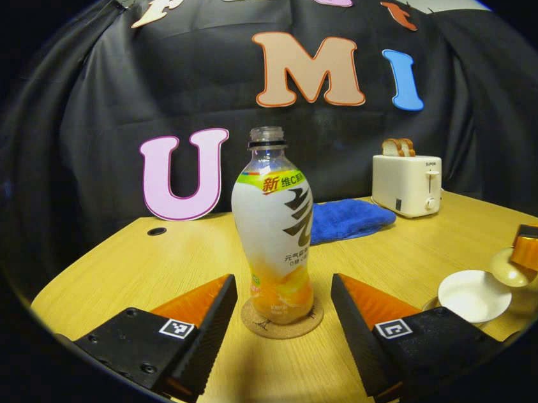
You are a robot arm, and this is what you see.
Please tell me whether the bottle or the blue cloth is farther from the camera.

blue cloth

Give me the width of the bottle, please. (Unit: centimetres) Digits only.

5.0

